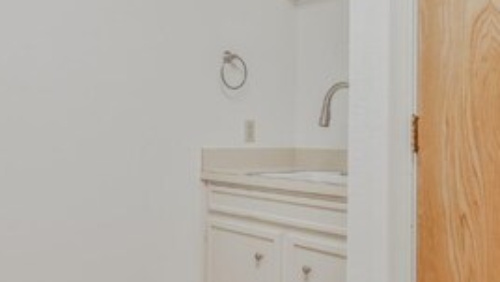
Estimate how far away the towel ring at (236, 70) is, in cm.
286.3
